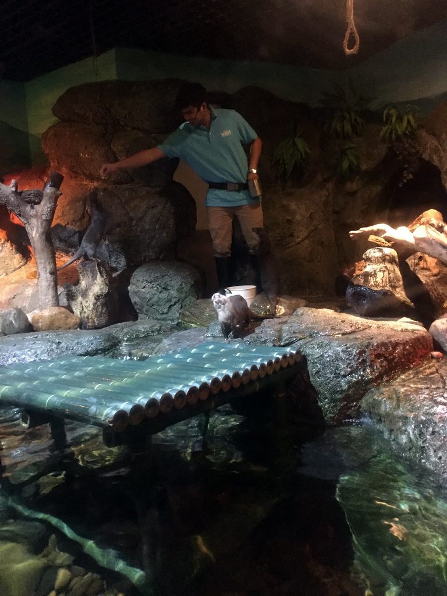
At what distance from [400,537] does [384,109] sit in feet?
25.5

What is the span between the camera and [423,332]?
466cm

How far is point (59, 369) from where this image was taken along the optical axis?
3957mm

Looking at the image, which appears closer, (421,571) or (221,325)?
(421,571)

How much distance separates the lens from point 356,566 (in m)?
2.55

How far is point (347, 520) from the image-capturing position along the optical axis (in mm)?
2963

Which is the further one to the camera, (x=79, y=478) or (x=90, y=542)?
(x=79, y=478)

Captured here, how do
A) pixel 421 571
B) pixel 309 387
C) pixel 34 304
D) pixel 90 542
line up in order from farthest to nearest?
pixel 34 304
pixel 309 387
pixel 90 542
pixel 421 571

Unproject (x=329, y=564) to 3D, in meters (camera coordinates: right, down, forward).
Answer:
(0.58, 1.47, 2.58)

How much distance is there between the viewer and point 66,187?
8.30 m

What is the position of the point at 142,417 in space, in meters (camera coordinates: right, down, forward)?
(-0.47, 0.69, 2.73)

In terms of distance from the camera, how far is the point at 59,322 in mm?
6742

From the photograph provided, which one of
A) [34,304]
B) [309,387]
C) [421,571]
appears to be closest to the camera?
[421,571]

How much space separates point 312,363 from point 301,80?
657 cm

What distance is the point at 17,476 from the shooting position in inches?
148

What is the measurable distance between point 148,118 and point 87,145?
116 cm

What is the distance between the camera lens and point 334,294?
883 centimetres

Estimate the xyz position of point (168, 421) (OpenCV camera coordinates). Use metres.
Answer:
(-0.34, 0.77, 2.91)

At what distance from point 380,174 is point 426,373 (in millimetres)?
5573

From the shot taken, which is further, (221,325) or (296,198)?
(296,198)

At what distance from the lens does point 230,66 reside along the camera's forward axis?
828 cm

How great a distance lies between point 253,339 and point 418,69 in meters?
6.01

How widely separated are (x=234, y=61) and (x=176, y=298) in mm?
4351
